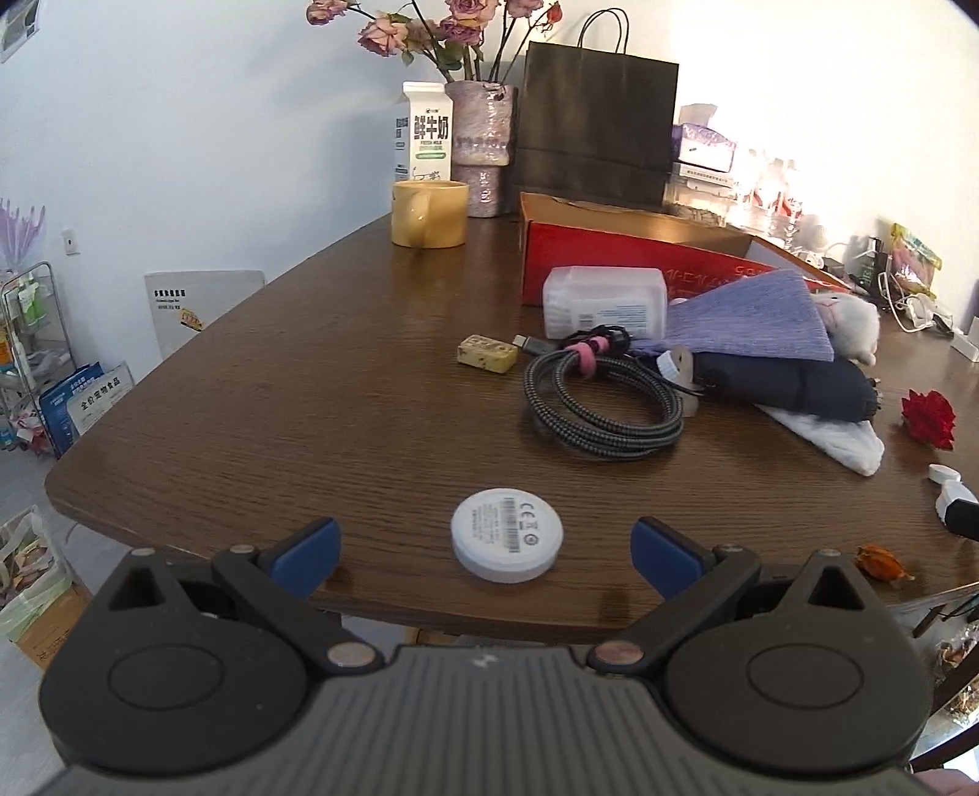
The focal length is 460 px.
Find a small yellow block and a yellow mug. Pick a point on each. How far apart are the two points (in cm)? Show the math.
Small yellow block: pixel (485, 354), depth ≈ 26.9 cm
Yellow mug: pixel (430, 213), depth ≈ 49.3 cm
Gap in the image plane ≈ 20.5 cm
Depth gap = 49.3 - 26.9 = 22.4 cm
Distance = √(gap in the image plane² + depth gap²) = √(20.5² + 22.4²) = 30.4 cm
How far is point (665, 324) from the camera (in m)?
0.289
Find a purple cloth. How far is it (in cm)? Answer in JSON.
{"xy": [750, 319], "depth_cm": 28.2}
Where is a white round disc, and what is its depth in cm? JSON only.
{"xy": [506, 534], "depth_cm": 15.7}
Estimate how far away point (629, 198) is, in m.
0.678
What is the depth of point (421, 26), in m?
0.547
